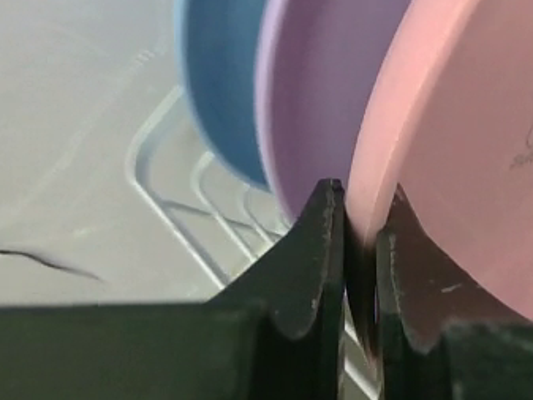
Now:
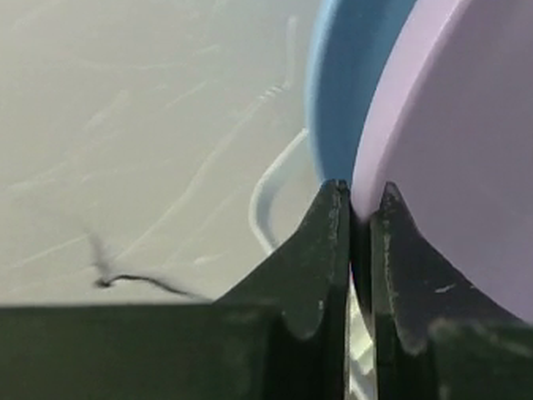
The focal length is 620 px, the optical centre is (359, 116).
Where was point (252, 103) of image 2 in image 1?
[126, 67]
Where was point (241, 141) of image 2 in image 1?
[117, 106]
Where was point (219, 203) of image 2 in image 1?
[97, 171]
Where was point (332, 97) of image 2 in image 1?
[197, 33]
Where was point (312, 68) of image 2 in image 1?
[176, 4]
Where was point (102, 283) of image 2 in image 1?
out of view
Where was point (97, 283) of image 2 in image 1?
out of view
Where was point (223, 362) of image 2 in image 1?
on the gripper
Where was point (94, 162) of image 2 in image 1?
out of view
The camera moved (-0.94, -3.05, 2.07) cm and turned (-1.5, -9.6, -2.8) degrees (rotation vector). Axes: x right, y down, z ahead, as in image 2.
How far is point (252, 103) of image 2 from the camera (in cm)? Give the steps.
Match in image 1: (126, 67)
Lens distortion: small
With the camera's turn undone = (126, 67) rotated by (1.5, 9.6, 2.8) degrees = (241, 45)
Shift in y = 45 - 103 = -58 px
Pixels from centre = 45 - 116 = -71 px
Depth = (focal length * move down - pixels from centre * move ahead) / shift = (620 * (-3.05) - (-71) * 2.07) / (-58) = (-1891 - (-146.97)) / (-58) = -1744.03 / (-58) = 30.1 cm
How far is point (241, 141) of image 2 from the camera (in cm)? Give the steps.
Match in image 1: (117, 106)
Lens distortion: small
With the camera's turn undone = (117, 106) rotated by (1.5, 9.6, 2.8) degrees = (231, 82)
Shift in y = 82 - 141 = -59 px
Pixels from centre = 82 - 116 = -34 px
Depth = (focal length * move down - pixels from centre * move ahead) / shift = (620 * (-3.05) - (-34) * 2.07) / (-59) = (-1891 - (-70.38)) / (-59) = -1820.62 / (-59) = 30.9 cm
